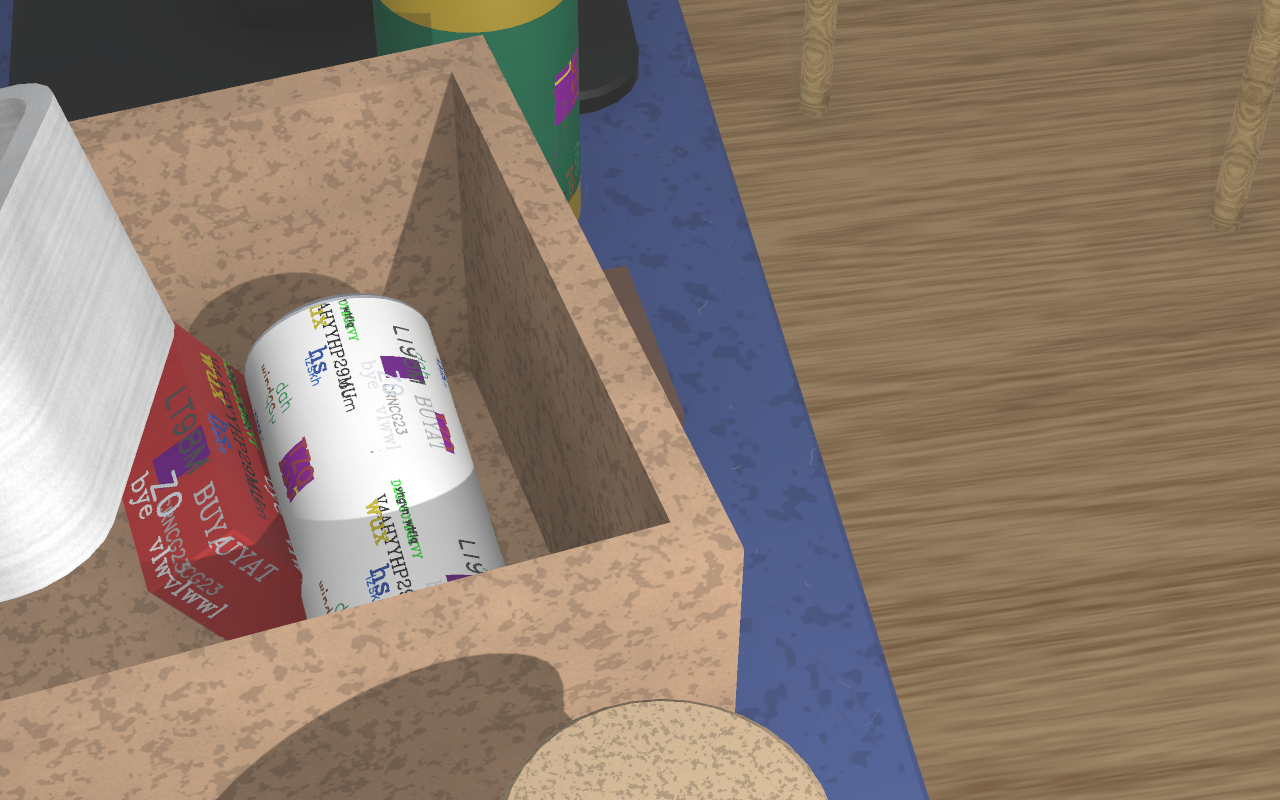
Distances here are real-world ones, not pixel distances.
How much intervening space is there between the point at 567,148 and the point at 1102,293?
1.295 m

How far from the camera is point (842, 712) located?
64.8 centimetres

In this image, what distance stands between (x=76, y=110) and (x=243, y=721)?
359 mm

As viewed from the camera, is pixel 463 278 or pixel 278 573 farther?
pixel 463 278

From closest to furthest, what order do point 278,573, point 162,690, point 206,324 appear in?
point 162,690
point 278,573
point 206,324

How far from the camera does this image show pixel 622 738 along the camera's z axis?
458 mm

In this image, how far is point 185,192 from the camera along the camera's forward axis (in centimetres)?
64.8

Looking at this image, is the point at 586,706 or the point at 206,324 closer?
the point at 586,706

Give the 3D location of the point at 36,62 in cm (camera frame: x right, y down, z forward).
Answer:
(-21.1, -11.8, 82.9)

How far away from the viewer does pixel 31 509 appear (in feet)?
1.642

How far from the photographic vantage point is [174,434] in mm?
616

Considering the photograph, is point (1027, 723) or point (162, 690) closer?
point (162, 690)

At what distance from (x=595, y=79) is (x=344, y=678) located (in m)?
0.358

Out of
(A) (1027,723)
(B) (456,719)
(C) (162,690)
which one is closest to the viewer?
(C) (162,690)

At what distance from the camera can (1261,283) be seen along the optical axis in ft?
6.537

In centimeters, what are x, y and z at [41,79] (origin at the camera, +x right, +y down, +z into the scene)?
(-20.8, -11.1, 82.3)

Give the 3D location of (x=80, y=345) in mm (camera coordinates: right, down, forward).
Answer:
(-125, -12, 529)

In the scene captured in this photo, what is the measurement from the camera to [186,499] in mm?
602

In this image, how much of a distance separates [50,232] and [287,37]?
0.324 meters

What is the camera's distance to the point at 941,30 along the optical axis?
223.3cm

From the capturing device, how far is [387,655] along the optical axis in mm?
514

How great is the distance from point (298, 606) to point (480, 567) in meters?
0.052

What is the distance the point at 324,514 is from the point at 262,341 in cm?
6.0
